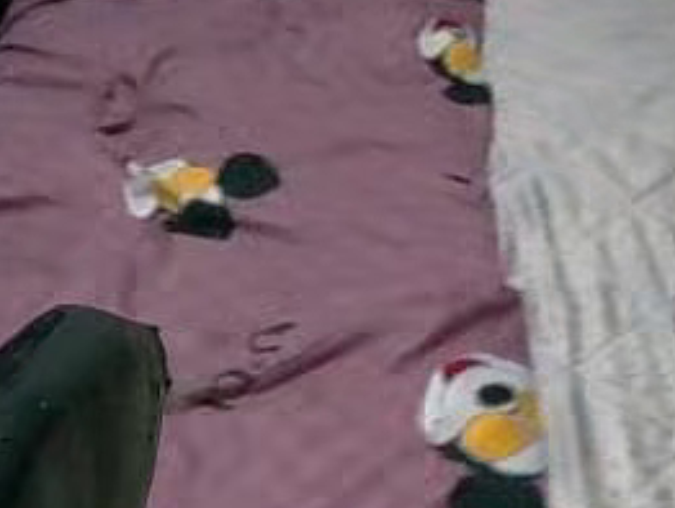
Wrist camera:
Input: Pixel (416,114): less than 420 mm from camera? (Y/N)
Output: N
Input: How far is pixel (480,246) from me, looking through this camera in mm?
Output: 730 mm
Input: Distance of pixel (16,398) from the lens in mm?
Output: 77 mm
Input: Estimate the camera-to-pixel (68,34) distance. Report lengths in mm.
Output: 1037 mm
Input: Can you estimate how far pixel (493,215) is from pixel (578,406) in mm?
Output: 188 mm
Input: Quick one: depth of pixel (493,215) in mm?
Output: 777 mm
